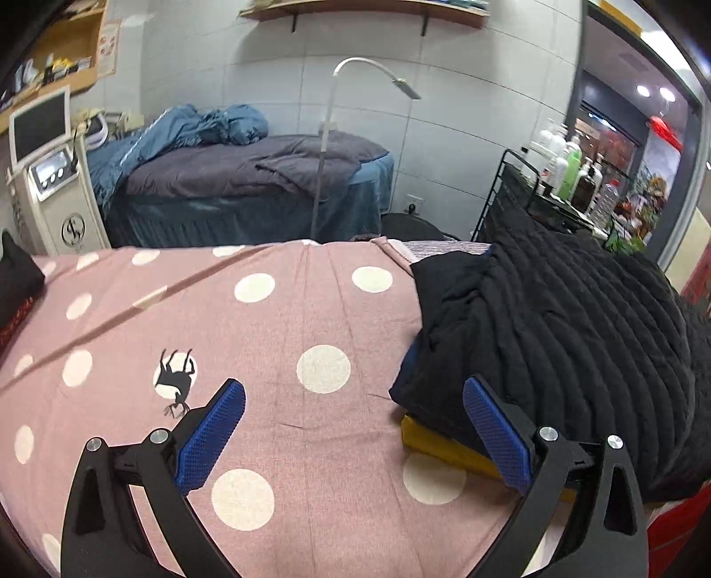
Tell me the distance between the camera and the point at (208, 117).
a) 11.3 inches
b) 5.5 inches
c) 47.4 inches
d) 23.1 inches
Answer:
c) 47.4 inches
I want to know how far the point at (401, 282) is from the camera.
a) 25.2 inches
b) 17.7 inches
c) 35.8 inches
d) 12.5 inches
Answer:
b) 17.7 inches
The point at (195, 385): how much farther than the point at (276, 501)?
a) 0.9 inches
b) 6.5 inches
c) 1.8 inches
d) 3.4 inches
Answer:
d) 3.4 inches
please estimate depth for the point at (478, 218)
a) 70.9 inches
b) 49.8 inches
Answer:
b) 49.8 inches
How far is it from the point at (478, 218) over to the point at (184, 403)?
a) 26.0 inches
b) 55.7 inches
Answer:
b) 55.7 inches
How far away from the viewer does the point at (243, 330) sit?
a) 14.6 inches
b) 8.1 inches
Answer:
a) 14.6 inches
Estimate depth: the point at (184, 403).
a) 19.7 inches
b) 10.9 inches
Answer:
b) 10.9 inches
